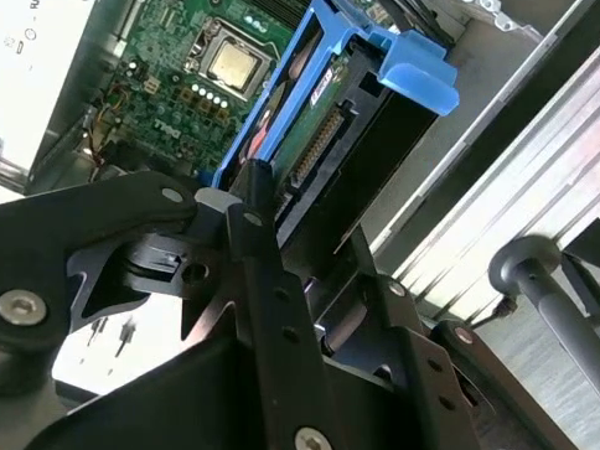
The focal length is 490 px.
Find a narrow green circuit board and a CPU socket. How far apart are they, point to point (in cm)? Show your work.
Narrow green circuit board: pixel (182, 119), depth ~ 45.5 cm
CPU socket: pixel (227, 57), depth ~ 42.1 cm
Offset in the image plane ~ 6.3 cm
Depth offset = 45.5 - 42.1 = 3.4 cm
Distance = sqrt(offset in the image plane**2 + depth offset**2) = sqrt(6.3**2 + 3.4**2) = 7.2 cm
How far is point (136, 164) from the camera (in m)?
0.41
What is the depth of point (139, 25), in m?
0.41
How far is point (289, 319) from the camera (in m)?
0.09
